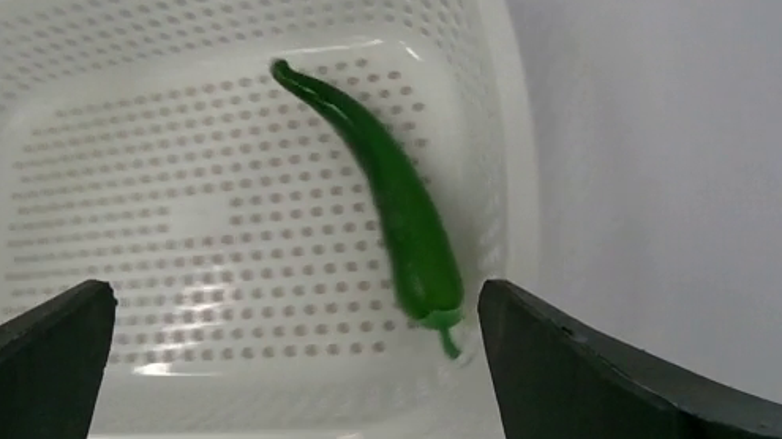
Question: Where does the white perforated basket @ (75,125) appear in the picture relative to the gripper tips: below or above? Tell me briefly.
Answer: In the picture, the white perforated basket @ (75,125) is above the gripper tips.

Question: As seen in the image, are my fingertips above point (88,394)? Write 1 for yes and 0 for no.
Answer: 1.

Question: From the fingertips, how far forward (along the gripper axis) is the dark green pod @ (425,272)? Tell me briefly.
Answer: 8.3 cm along the approach axis.

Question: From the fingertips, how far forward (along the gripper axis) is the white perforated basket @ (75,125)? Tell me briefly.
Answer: 21.9 cm along the approach axis.

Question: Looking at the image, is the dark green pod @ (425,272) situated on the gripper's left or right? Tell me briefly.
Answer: Right!

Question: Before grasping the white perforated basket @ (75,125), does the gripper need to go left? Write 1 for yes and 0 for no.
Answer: 1

